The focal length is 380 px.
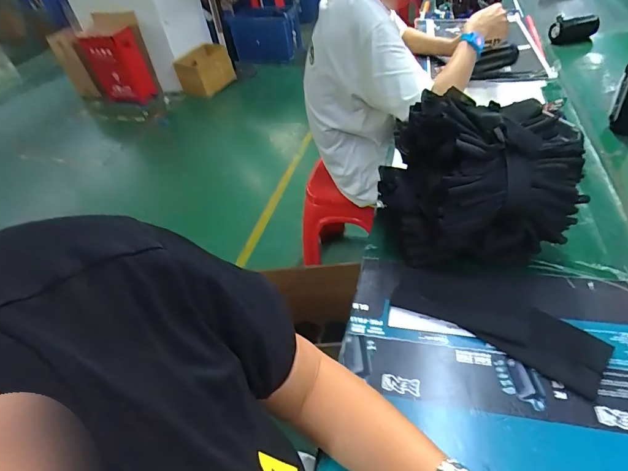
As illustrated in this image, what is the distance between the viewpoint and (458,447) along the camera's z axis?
14.69 inches

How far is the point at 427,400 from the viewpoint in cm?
41.4

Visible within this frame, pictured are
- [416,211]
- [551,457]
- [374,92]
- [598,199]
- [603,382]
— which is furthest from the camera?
[374,92]

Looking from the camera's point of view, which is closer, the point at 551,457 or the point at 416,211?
the point at 551,457

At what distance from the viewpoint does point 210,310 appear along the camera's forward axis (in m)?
0.249

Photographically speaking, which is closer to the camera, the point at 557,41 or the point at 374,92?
the point at 374,92

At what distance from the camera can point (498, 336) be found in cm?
44.5

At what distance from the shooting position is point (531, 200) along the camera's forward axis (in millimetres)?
429

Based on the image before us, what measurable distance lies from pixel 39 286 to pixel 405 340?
1.296ft

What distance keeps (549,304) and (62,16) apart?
256.9cm

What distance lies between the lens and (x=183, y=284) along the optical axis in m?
0.237

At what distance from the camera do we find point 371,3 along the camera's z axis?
709mm

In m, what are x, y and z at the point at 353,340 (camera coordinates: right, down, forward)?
(0.052, 0.134, 0.483)

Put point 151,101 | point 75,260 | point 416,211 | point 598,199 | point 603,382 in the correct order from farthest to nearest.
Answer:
point 151,101 → point 598,199 → point 416,211 → point 603,382 → point 75,260

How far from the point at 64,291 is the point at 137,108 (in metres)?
2.315

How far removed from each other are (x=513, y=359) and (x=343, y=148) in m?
0.717

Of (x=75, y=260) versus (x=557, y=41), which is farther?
(x=557, y=41)

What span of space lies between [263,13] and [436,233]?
229.4 centimetres

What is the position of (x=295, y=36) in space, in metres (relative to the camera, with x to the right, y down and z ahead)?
(-0.097, -1.154, 2.210)

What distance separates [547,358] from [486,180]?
21.6 centimetres

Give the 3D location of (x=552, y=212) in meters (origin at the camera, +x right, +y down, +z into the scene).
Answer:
(0.288, -0.028, 0.435)

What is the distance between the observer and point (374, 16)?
2.378 ft

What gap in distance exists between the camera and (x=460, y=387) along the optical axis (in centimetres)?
41.9
